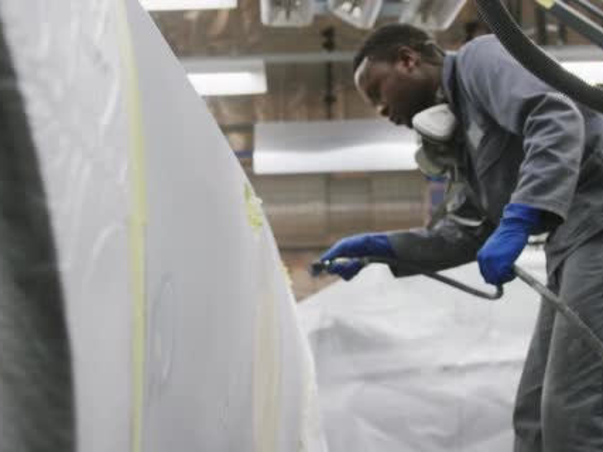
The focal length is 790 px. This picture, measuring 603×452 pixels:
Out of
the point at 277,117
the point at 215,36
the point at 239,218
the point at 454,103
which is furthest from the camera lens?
the point at 277,117

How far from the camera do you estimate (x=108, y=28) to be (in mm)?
488

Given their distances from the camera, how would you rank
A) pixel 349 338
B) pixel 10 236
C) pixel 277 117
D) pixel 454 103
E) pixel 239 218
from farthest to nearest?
pixel 277 117, pixel 349 338, pixel 454 103, pixel 239 218, pixel 10 236

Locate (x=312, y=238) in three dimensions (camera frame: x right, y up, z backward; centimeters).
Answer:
(8, -8, -557)

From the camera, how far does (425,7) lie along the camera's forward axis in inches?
95.4

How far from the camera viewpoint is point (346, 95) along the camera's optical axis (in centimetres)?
468

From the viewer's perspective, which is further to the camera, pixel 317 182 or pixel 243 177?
pixel 317 182

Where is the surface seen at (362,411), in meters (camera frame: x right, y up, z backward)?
(0.15, -0.45, -1.92)

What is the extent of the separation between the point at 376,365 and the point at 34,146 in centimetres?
170

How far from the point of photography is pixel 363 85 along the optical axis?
1.57 m

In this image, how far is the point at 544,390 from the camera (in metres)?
1.18

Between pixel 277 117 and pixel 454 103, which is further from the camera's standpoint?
pixel 277 117

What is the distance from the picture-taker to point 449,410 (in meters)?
1.88

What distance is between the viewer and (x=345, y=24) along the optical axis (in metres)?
4.04

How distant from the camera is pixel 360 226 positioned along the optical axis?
5.49 metres

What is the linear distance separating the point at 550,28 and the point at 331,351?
2546 mm

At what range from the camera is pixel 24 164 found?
0.36 metres

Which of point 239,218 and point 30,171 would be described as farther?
point 239,218

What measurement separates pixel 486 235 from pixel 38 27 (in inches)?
53.6

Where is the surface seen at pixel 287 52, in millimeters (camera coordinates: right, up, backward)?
(-75, 925, -4222)

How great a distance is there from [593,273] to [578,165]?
164 mm

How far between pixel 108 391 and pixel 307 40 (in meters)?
3.93

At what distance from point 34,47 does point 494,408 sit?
5.48 feet
